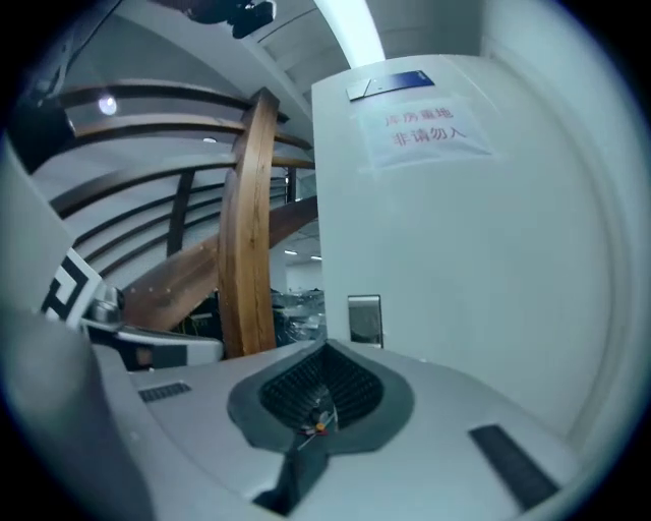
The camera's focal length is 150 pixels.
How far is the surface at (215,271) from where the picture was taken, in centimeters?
around 51.0 centimeters
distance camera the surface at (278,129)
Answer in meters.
around 0.922 meters
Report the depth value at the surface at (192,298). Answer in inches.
around 16.6 inches
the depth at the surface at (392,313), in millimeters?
around 276 millimeters
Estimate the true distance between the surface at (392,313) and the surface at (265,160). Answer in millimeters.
around 765 millimeters
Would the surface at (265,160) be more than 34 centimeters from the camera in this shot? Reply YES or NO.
YES
